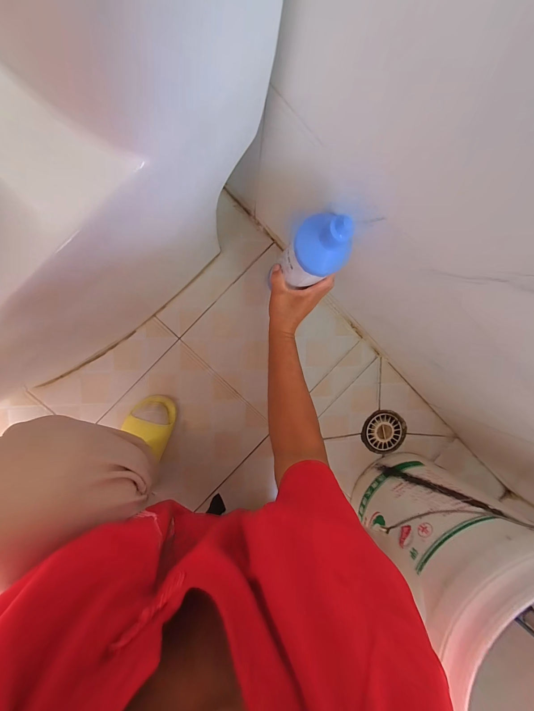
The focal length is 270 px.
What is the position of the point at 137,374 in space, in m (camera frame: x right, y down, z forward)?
(-0.286, 0.042, 0.594)

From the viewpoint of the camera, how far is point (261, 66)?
0.702 ft

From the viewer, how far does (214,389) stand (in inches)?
24.35

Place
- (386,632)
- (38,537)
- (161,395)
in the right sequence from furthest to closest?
(161,395) → (38,537) → (386,632)

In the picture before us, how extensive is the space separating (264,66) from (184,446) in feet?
2.047

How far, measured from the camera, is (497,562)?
352mm

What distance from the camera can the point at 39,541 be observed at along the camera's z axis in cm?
21.4

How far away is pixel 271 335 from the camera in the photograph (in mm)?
460

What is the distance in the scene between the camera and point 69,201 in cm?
19.9

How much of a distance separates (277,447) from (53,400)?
0.498 meters

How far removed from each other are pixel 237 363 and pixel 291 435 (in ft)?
0.797

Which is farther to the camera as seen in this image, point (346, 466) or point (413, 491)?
point (346, 466)

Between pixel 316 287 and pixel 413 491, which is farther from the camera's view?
pixel 413 491

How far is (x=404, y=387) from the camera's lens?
66.8 centimetres

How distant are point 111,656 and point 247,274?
0.575m

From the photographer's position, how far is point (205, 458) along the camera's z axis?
632mm

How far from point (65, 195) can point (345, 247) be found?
28.5 centimetres

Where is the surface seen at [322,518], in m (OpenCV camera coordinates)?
(0.055, 0.163, 0.269)

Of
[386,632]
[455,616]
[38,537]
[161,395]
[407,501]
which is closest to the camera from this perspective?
[386,632]

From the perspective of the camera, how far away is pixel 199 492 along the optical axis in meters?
0.625

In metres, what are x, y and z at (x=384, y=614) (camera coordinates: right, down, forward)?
(0.087, 0.190, 0.199)

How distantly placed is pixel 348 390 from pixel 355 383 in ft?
0.083

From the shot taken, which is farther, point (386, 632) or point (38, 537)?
point (38, 537)
